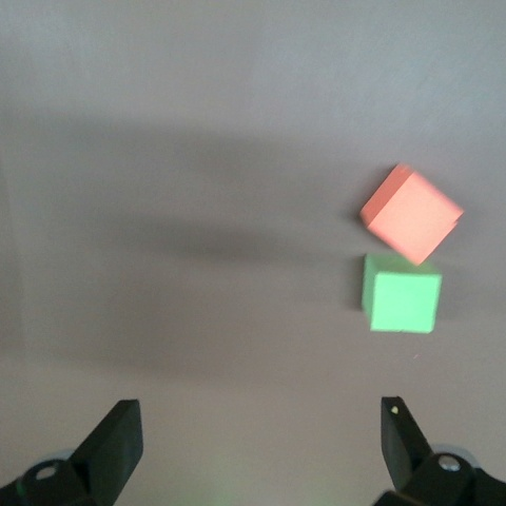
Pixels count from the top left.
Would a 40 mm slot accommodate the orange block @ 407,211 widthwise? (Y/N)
N
